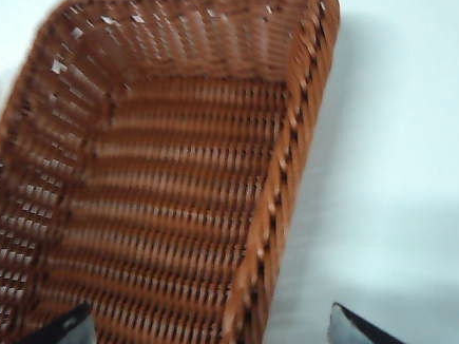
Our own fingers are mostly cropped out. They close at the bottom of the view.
- gripper approach offset of the reddish-brown wicker basket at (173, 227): 159 mm
- end effector lateral offset to the reddish-brown wicker basket: left 24 mm
